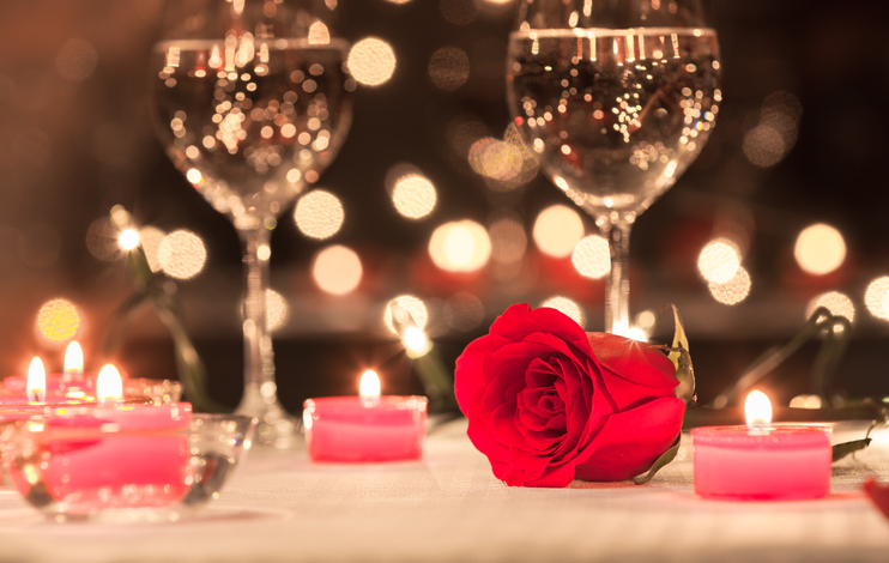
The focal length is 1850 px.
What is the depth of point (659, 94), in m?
0.59
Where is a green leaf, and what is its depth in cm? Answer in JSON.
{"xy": [682, 359], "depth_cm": 53.2}
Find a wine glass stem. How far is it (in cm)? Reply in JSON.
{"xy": [260, 347], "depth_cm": 72.5}
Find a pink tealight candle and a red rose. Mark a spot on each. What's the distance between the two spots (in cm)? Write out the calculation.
Pink tealight candle: pixel (762, 458), depth ~ 49.5 cm
Red rose: pixel (564, 401), depth ~ 51.9 cm
Offset in the image plane ~ 5.3 cm
Depth offset = 51.9 - 49.5 = 2.4 cm
Straight-line distance = sqrt(offset in the image plane**2 + depth offset**2) = sqrt(5.3**2 + 2.4**2) = 5.8 cm
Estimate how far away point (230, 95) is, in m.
0.71
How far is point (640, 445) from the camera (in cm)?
52.2
